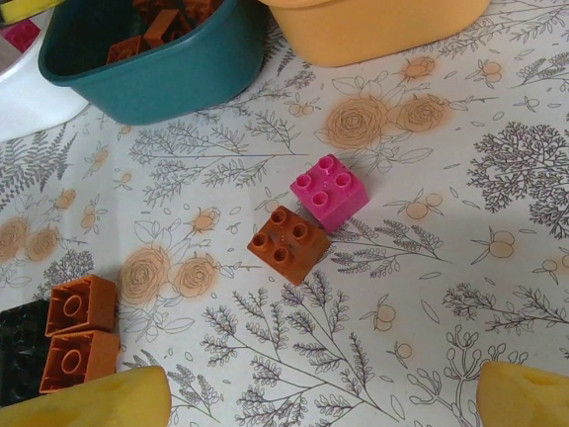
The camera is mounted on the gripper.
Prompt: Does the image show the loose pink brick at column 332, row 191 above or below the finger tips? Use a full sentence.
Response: The loose pink brick at column 332, row 191 appears above the finger tips in the image.

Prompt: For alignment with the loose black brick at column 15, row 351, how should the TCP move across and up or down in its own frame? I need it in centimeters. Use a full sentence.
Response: To line the gripper up with the loose black brick at column 15, row 351 in its own frame, it should move 18.4 centimeters to the left and 8.9 centimeters down.

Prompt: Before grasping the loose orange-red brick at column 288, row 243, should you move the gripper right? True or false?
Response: false

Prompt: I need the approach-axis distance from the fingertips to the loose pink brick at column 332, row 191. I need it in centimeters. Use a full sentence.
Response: The remaining forward travel before the fingers are even with the loose pink brick at column 332, row 191 is 13.5 centimeters.

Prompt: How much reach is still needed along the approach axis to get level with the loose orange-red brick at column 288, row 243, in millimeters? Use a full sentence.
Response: The gripper's remaining advance to be level with the loose orange-red brick at column 288, row 243 is 118 millimeters.

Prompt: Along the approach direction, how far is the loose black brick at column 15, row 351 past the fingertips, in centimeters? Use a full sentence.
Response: Measured along the approach axis, the fingertips are short of the loose black brick at column 15, row 351 by 11.2 centimeters.

